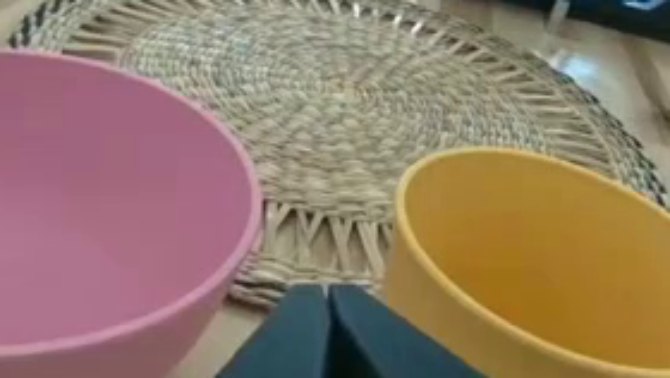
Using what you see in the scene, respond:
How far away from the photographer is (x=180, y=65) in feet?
1.463

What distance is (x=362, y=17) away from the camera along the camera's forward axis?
1.891ft

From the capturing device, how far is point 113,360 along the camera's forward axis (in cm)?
17.9

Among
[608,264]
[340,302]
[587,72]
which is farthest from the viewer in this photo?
[587,72]

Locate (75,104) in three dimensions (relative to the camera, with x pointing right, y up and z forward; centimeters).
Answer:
(-9.4, 3.1, 27.4)

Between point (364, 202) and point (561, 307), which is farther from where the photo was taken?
point (364, 202)

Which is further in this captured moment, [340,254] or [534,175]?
[340,254]

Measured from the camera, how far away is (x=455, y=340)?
16.5cm

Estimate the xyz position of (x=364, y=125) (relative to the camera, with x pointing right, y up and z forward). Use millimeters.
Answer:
(15, 35, 432)

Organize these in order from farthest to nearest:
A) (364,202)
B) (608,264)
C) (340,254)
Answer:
(364,202)
(340,254)
(608,264)

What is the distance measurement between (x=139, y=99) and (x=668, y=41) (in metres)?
0.570

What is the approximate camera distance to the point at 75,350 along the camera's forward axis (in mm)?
168

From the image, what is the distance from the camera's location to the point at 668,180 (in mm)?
481

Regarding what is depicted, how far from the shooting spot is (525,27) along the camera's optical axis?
25.87 inches

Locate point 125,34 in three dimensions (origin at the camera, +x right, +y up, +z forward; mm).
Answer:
(-129, 95, 465)

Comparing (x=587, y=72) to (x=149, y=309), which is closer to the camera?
(x=149, y=309)

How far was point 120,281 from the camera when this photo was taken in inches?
10.47

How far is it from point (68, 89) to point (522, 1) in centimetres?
51.5

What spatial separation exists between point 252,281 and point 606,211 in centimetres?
14.1

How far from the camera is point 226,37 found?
0.493 meters

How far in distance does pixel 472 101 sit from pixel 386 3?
15.6 cm

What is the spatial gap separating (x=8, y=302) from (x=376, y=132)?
0.749ft
